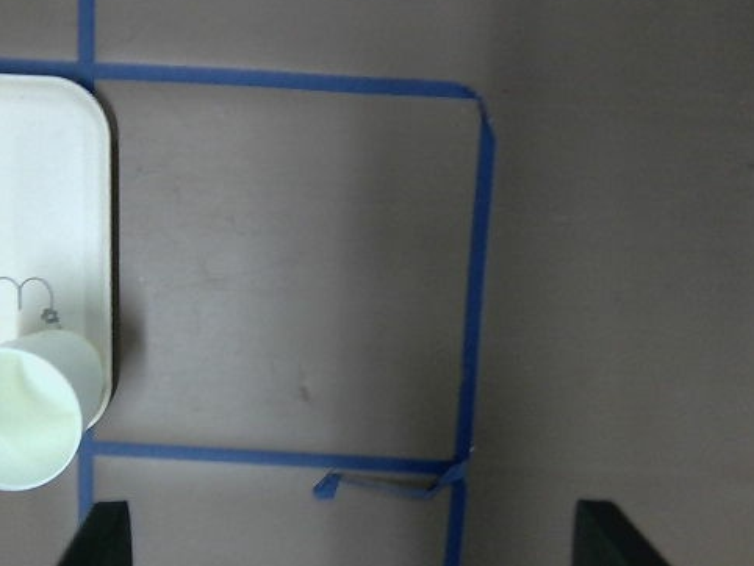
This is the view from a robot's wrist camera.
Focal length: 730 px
Q1. What's the approach distance from the fingertips to the white cup located at (14,407)?
a: 59.7 centimeters
b: 26.7 centimeters
c: 40.0 centimeters
d: 17.9 centimeters
A1. b

